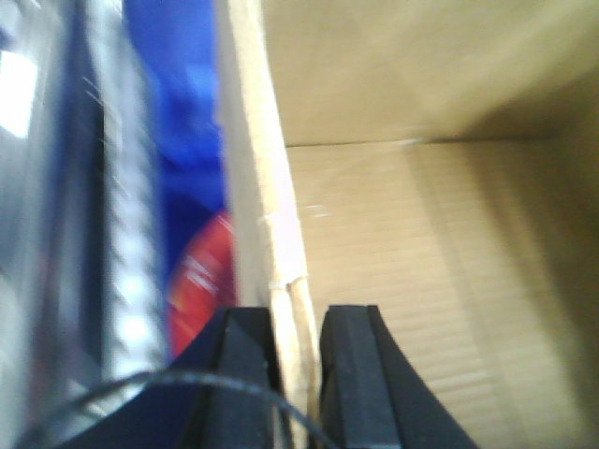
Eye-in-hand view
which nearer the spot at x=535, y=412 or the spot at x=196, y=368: The spot at x=196, y=368
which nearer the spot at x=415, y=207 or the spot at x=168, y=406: The spot at x=168, y=406
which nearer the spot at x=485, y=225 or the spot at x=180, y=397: The spot at x=180, y=397
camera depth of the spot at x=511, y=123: 15 in
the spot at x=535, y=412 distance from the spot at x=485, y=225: 5 in
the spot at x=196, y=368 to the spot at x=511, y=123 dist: 15 in
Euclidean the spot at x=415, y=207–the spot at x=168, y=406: 12 in
